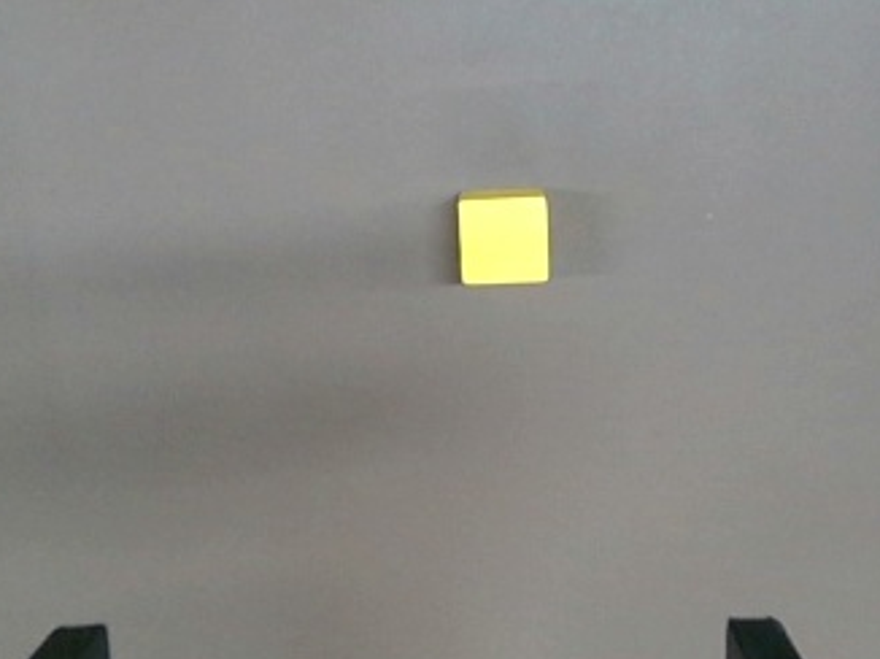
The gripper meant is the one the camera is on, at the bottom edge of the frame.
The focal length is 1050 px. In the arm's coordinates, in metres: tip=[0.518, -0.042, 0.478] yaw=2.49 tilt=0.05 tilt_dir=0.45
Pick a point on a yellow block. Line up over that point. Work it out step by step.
Yellow block: at (503, 222)
Spot straight below the gripper: (479, 242)
Error right in the picture ≈ 0.013 m
Error up in the picture ≈ 0.011 m
Picture right, in the arm's axes = (cos(yaw), sin(yaw)) = (cos(2.49), sin(2.49)) = (-0.795, 0.606)
Picture up, in the arm's axes = (-sin(yaw), cos(yaw)) = (-0.606, -0.795)
Move = error right × picture right + error up × picture up = 0.013 × (-0.795, 0.606) + 0.011 × (-0.606, -0.795) = (-0.017, -0.001) m
Goal = tip + move = (0.518, -0.042) + (-0.017, -0.001) = (0.501, -0.043) m
Length of the move = √((-0.017)² + (-0.001)²) = 0.017 m
Lined up before moving (within 0.02 m)? 0.017 < 0.02, so yes
